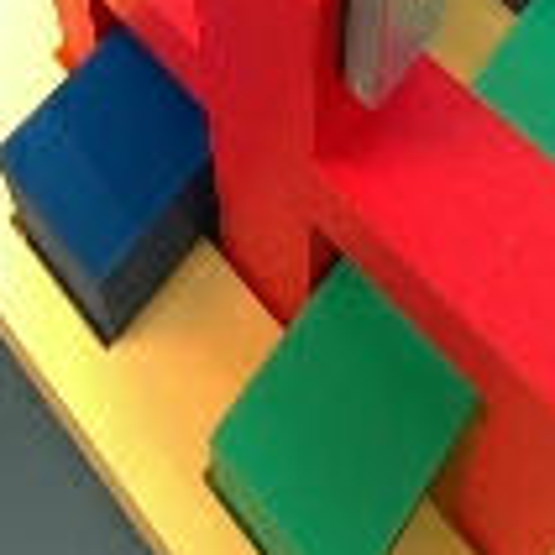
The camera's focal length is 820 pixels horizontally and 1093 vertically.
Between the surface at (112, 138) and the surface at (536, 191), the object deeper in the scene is the surface at (112, 138).
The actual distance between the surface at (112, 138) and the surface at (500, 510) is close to 10.5 cm.
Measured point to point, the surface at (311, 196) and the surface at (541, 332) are 4.8 cm apart.
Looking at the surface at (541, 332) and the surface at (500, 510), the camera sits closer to the surface at (541, 332).
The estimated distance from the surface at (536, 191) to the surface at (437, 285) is 2.5 cm.
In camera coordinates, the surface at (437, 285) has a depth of 14.7 cm.
